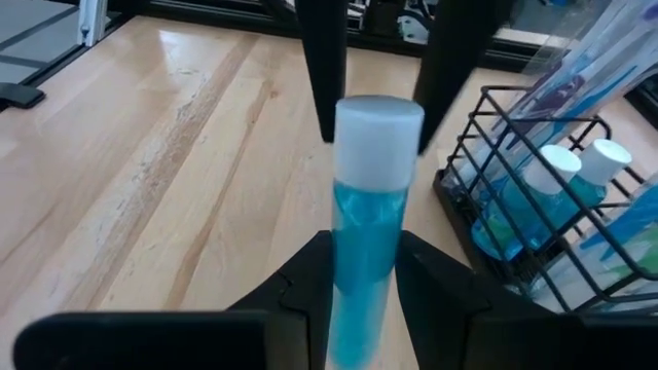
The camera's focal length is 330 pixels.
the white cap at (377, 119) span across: 24 millimeters.
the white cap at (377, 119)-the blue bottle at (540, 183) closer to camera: The white cap.
